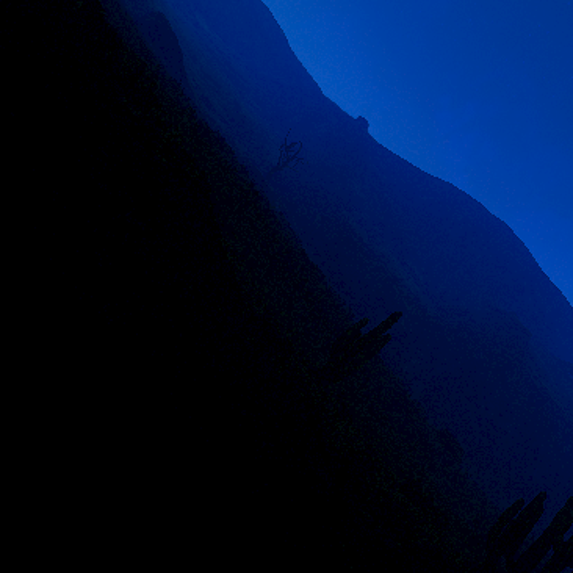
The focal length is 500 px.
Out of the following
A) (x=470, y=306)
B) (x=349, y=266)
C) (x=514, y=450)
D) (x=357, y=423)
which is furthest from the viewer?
(x=470, y=306)

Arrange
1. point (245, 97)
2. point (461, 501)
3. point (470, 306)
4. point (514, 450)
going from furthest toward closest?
point (245, 97), point (470, 306), point (514, 450), point (461, 501)

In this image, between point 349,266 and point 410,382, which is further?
point 349,266

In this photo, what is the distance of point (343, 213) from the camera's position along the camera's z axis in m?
64.0

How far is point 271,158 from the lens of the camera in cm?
6700

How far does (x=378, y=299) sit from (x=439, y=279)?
2374 cm

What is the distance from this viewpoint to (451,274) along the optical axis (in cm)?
7571

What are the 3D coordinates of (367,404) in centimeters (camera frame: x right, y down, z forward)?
(426, 620, 2571)

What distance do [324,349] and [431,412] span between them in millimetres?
21387

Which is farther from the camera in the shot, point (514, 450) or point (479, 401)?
point (479, 401)

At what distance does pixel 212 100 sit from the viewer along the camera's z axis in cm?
6372

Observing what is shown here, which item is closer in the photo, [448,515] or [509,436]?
[448,515]

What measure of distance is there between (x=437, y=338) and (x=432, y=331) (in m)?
1.32

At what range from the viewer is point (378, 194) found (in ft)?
257

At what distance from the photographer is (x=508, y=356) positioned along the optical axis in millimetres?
54920

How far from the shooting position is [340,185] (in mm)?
71317

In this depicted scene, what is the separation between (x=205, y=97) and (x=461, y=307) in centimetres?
4160

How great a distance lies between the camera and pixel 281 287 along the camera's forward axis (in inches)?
977

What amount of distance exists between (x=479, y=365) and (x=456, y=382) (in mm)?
5549

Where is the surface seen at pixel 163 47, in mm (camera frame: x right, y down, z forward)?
(-11168, -22215, 49516)

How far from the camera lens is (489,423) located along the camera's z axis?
4507cm

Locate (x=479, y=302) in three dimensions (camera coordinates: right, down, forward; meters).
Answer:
(27.79, 2.36, 68.93)

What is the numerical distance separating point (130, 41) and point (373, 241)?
41.0 meters
